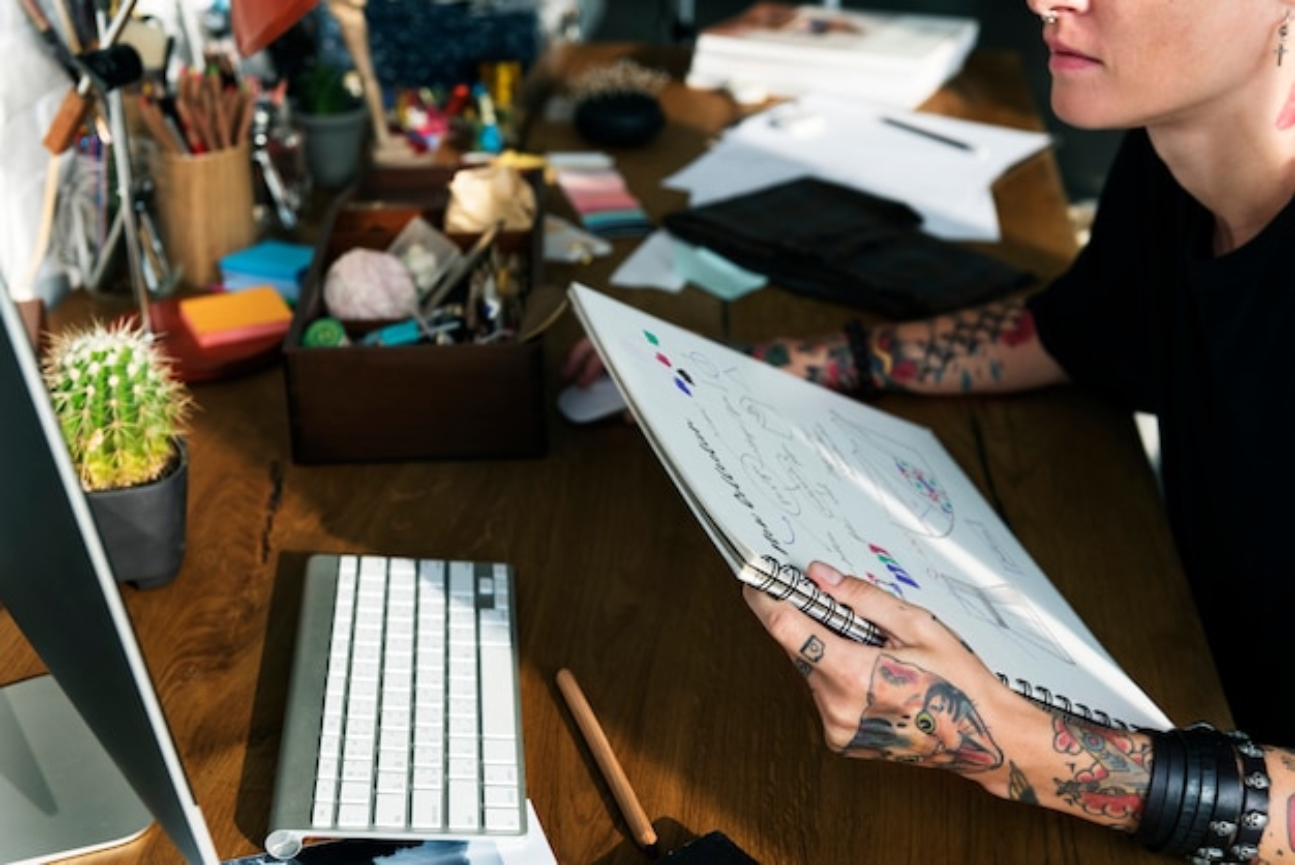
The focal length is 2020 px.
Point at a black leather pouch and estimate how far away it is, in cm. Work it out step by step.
Location: (845, 249)
Edges: (667, 216), (1022, 286)
Size in pixels = √((1022 - 667)² + (286 - 216)²) = 362 px
True size ≈ 35.6 cm
Distance = focal length · true size / size in pixels = 2020 · 35.6 / 362 = 198.7 cm
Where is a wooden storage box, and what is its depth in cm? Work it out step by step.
Location: (418, 373)
Edges: (375, 170), (431, 458)
Size in pixels = √((431 - 375)² + (458 - 170)²) = 293 px
True size ≈ 23.2 cm
Distance = focal length · true size / size in pixels = 2020 · 23.2 / 293 = 159.9 cm
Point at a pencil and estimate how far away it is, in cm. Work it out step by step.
Location: (607, 762)
Edges: (561, 669), (654, 851)
Size in pixels = √((654 - 561)² + (851 - 669)²) = 204 px
True size ≈ 13.3 cm
Distance = focal length · true size / size in pixels = 2020 · 13.3 / 204 = 131.7 cm
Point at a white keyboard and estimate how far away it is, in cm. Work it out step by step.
Location: (402, 704)
Edges: (377, 837), (429, 561)
Size in pixels = √((429 - 377)² + (837 - 561)²) = 281 px
True size ≈ 18.4 cm
Distance = focal length · true size / size in pixels = 2020 · 18.4 / 281 = 132.3 cm
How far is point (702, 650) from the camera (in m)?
1.429
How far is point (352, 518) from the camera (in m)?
1.548
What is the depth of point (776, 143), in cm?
229.1
